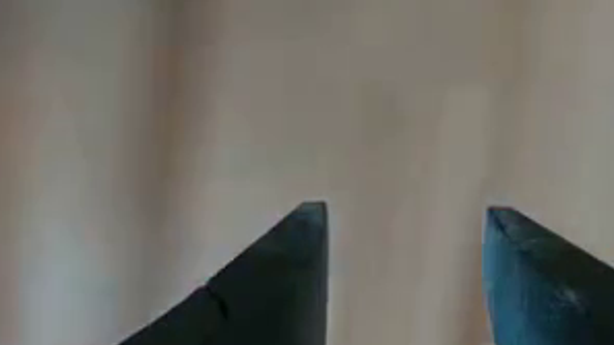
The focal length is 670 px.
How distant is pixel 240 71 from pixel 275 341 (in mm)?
135

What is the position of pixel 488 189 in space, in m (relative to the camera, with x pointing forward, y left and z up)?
(0.211, -0.058, -0.005)

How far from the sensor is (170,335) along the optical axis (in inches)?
2.64

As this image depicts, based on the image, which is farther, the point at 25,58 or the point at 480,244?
the point at 480,244

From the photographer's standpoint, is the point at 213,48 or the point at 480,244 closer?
the point at 213,48

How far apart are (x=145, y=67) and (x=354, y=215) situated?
0.076 metres

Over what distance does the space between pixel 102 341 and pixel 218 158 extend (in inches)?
2.58

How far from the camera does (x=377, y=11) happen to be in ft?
0.640

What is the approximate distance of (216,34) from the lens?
19.2 cm

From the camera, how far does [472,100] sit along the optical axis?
20.4cm

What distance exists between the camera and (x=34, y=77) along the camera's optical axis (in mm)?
190

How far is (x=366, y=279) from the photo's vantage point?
0.213 meters

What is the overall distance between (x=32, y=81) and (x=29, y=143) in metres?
0.018

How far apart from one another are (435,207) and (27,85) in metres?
0.125

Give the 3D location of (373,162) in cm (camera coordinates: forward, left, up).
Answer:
(20.5, -2.1, 0.3)

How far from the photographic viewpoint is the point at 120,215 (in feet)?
0.658

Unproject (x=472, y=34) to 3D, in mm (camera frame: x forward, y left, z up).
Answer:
(199, -51, 42)

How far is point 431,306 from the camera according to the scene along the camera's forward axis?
21.8 cm

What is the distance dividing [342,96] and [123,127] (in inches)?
2.51

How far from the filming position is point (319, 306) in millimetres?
95
